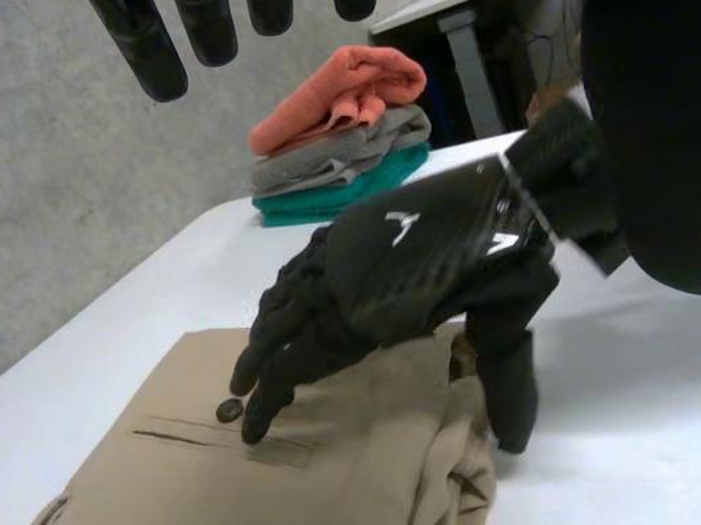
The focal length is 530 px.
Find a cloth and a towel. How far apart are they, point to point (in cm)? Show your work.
Cloth: at (364, 79), depth ≈ 61.6 cm
Towel: at (335, 159), depth ≈ 62.0 cm
Gap across the image ≈ 10.0 cm
Depth gap = 62.0 - 61.6 = 0.4 cm
Distance = sqrt(gap across the image^2 + depth gap^2) = sqrt(10.0^2 + 0.4^2) = 10.0 cm
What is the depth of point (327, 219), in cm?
66.8
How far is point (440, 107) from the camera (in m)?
1.917
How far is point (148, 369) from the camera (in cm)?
49.5
